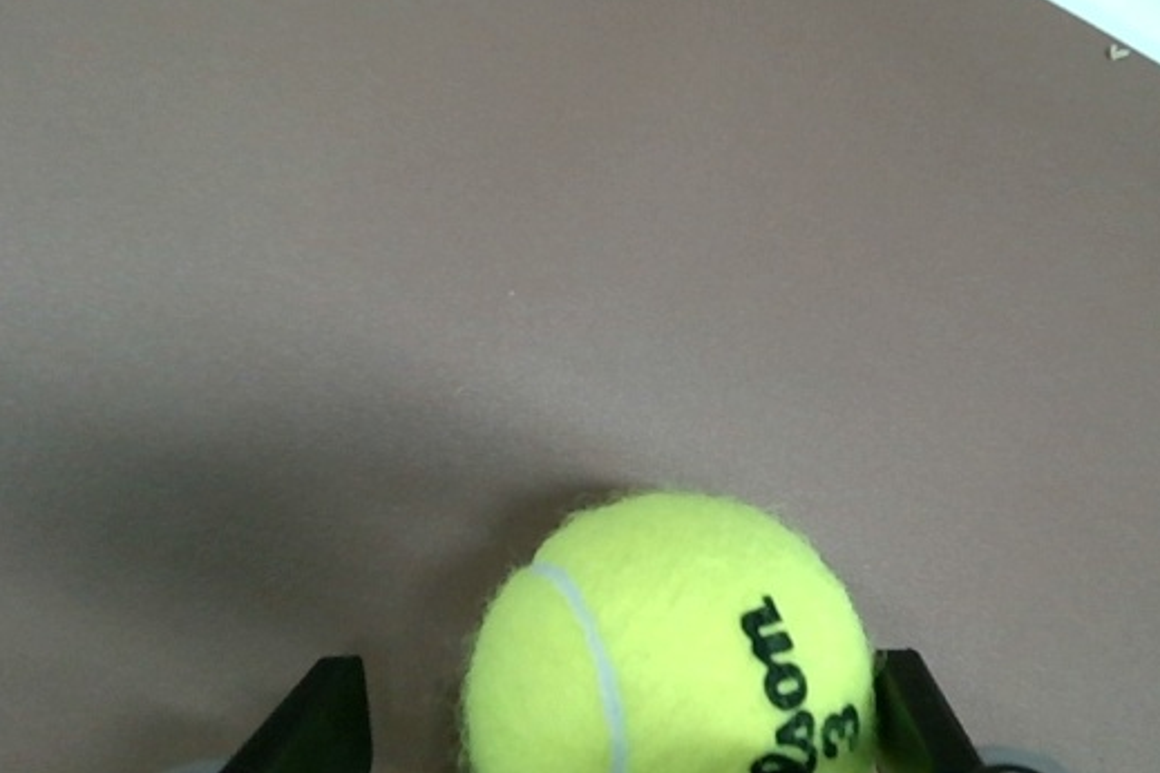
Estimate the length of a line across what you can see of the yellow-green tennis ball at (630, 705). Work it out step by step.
Physical size ≈ 6.6 cm
Endpoints: (463, 705), (872, 705)
Apparent size = 872 − 463 = 409 px
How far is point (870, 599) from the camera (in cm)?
18.8
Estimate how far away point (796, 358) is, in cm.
19.5
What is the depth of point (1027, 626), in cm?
19.4
